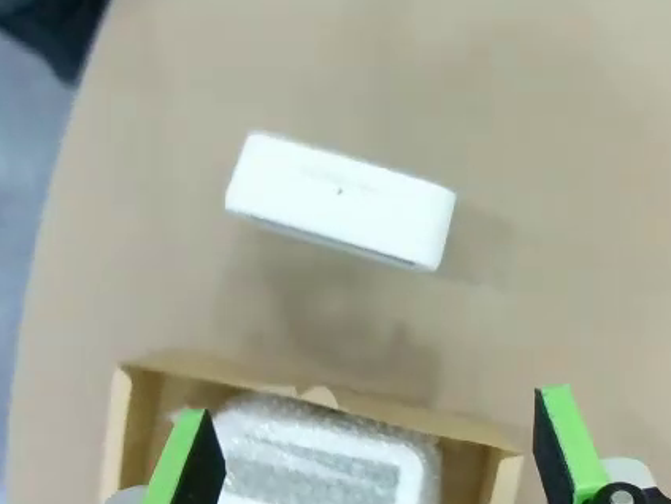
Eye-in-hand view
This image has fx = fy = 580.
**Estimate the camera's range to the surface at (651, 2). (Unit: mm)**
Roughly 397 millimeters.

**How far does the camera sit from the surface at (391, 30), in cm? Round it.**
41 centimeters from the camera.

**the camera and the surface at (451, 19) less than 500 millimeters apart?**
Yes.

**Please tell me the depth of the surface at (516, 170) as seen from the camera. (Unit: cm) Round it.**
Roughly 40 centimeters.

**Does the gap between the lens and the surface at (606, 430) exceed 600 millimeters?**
No.

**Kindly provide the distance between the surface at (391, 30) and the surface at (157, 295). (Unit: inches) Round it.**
~10 inches

